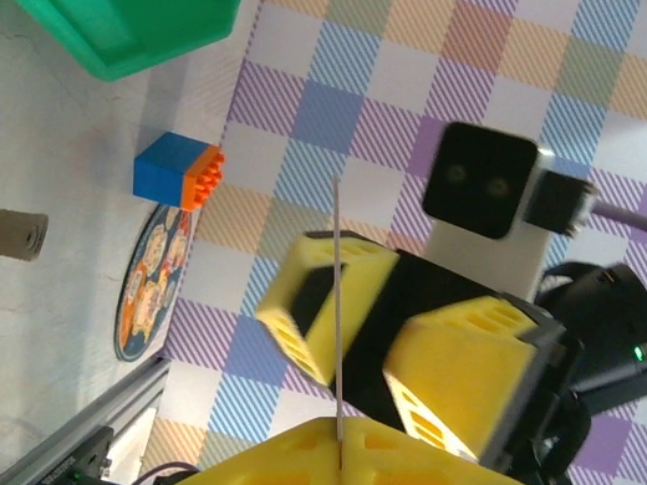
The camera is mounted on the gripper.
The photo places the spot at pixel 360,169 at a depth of 70.9 centimeters.
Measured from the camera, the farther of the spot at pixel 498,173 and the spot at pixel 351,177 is the spot at pixel 351,177.
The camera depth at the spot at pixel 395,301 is 20.2 centimeters.
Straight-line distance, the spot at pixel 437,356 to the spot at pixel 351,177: 60.0 centimeters.
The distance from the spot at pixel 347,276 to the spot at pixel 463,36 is 66.6 centimeters.
